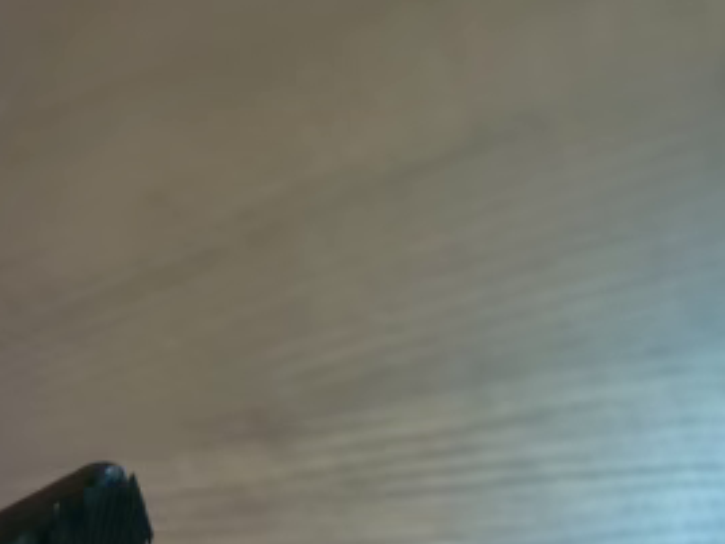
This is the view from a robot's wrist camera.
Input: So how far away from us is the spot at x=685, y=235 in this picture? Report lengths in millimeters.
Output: It's roughly 304 mm from the lens.
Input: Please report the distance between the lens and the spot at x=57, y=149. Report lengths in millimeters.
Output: 462 mm, roughly.
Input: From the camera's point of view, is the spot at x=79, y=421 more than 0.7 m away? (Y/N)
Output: N
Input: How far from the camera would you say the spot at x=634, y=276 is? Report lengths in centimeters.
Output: Depth: 30.8 cm.
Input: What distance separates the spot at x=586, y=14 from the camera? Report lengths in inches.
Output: The spot at x=586, y=14 sits about 13.9 in away.
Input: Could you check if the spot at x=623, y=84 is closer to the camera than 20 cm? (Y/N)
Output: N
